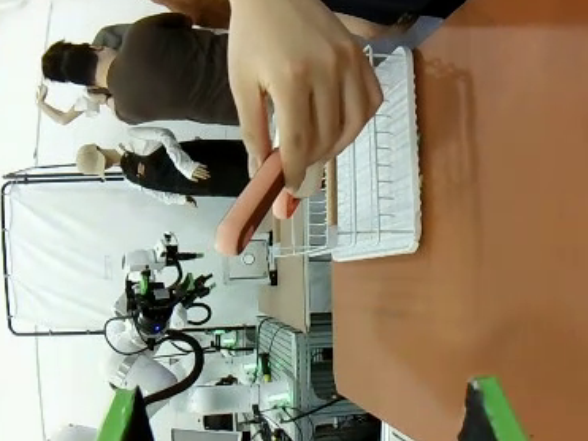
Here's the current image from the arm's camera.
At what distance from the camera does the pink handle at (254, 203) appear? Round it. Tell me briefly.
I'd estimate 0.4 meters.
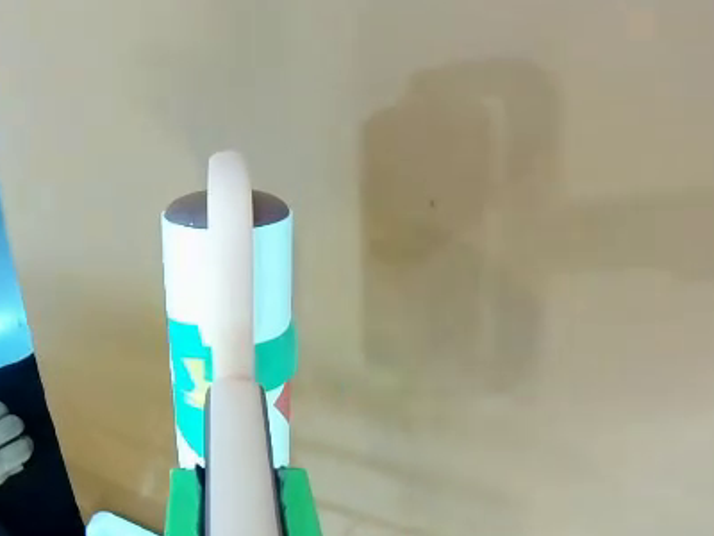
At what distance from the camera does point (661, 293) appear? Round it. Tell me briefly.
I'd estimate 0.2 meters.
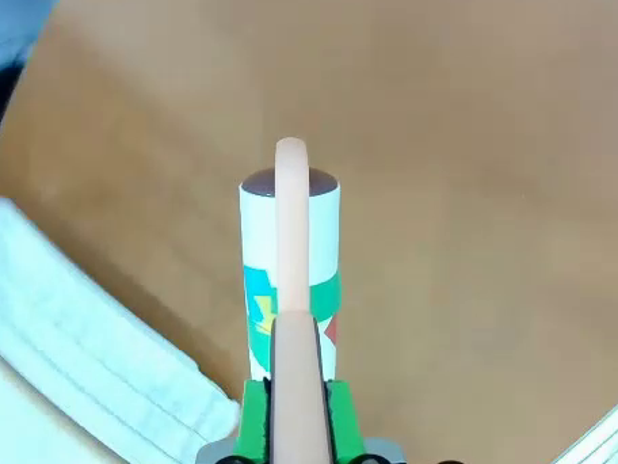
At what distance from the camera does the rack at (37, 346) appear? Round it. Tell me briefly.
I'd estimate 0.4 meters.
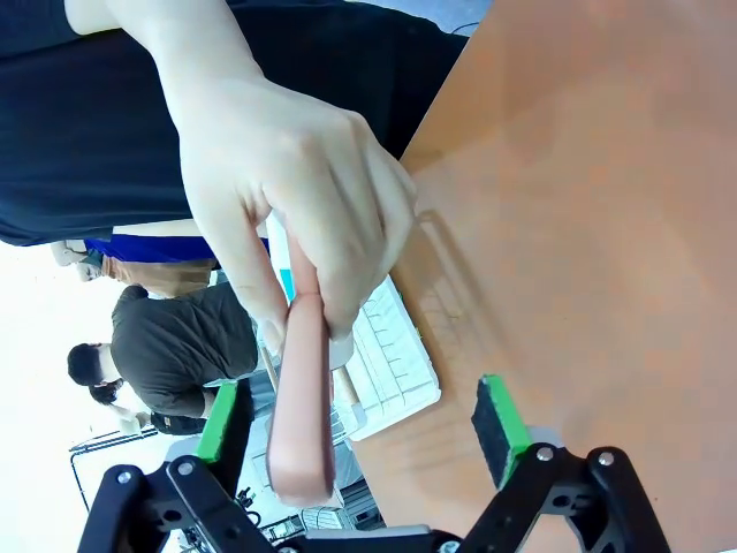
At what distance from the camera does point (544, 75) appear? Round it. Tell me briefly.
I'd estimate 0.3 meters.
